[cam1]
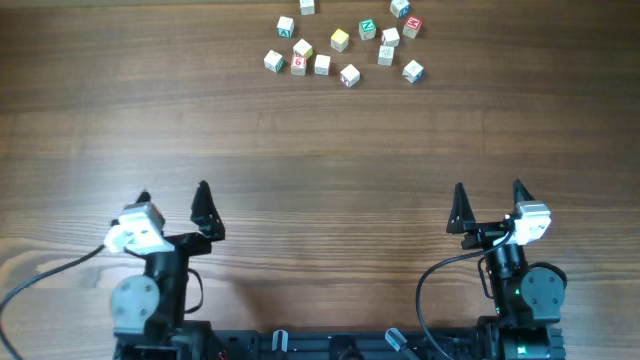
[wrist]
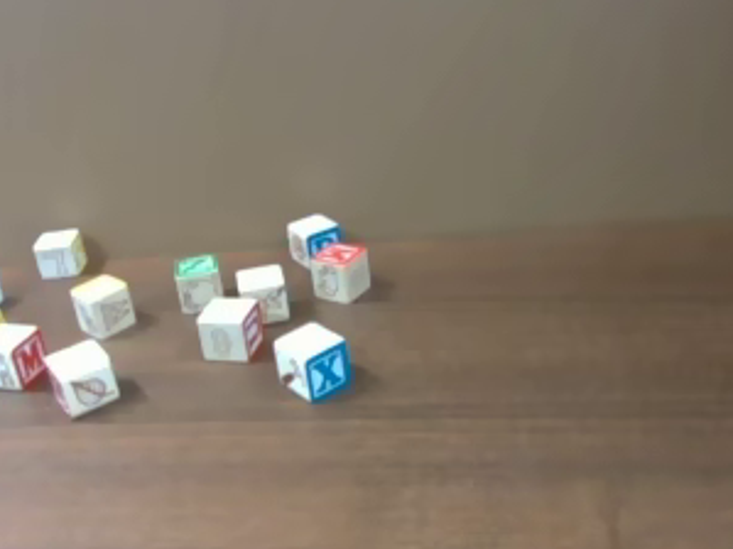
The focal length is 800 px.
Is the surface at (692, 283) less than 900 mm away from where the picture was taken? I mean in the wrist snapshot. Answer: yes
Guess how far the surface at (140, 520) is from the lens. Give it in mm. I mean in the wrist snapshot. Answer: 378 mm
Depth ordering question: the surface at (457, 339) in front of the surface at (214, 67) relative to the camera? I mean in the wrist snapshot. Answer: yes
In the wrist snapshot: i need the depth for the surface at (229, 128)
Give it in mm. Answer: 613 mm
